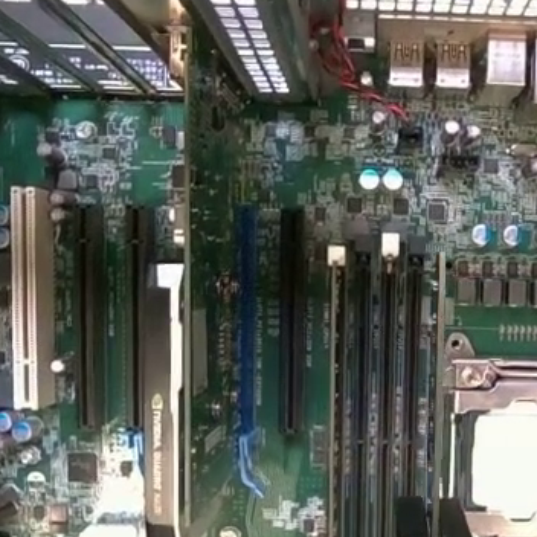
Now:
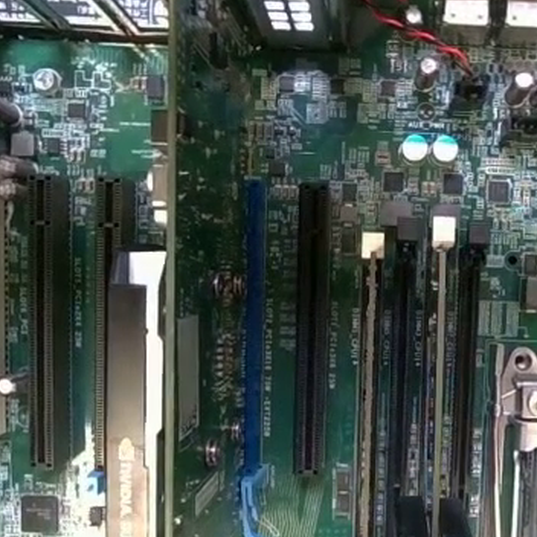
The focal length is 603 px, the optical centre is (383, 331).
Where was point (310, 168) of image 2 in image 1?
[290, 195]
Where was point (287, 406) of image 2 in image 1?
[274, 381]
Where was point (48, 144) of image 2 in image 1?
[86, 179]
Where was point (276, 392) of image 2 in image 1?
[265, 370]
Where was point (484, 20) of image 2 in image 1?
[419, 83]
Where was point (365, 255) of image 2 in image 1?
[330, 263]
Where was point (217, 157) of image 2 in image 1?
[218, 195]
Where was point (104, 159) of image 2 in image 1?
[130, 190]
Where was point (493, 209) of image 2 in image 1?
[433, 226]
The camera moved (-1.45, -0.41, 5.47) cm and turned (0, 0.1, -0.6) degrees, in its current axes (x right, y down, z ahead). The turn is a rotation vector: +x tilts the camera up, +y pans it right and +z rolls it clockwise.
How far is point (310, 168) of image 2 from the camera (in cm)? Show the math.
In image 1: (290, 195)
Lens distortion: small
Corrected for the turn = (290, 195) rotated by (0, -0.1, 0.6) degrees = (290, 194)
Disparity in y = 194 − 168 = 26 px
Pixels from centre = 194 − 331 = -137 px
Depth = (focal length × move down − pixels from centre × move ahead) / disparity = (603 × (-0.41) − (-137) × 5.47) / 26 = (-247.23 − (-749.39)) / 26 = 502.16 / 26 = 19.3 cm
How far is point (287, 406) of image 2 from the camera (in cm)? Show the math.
In image 1: (274, 381)
Lens distortion: small
Corrected for the turn = (274, 381) rotated by (0, -0.1, 0.6) degrees = (272, 380)
Disparity in y = 380 − 406 = -26 px
Pixels from centre = 380 − 331 = 49 px
Depth = (focal length × move down − pixels from centre × move ahead) / disparity = (603 × (-0.41) − 49 × 5.47) / (-26) = (-247.23 − 268.03) / (-26) = -515.26 / (-26) = 19.8 cm
